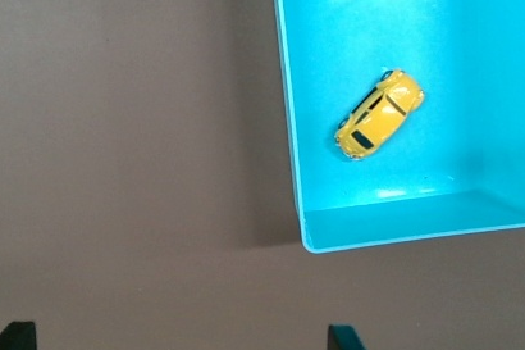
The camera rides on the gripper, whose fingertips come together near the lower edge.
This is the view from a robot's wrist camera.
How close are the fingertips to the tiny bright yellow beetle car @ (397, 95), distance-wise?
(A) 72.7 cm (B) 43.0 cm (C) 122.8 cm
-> (B) 43.0 cm
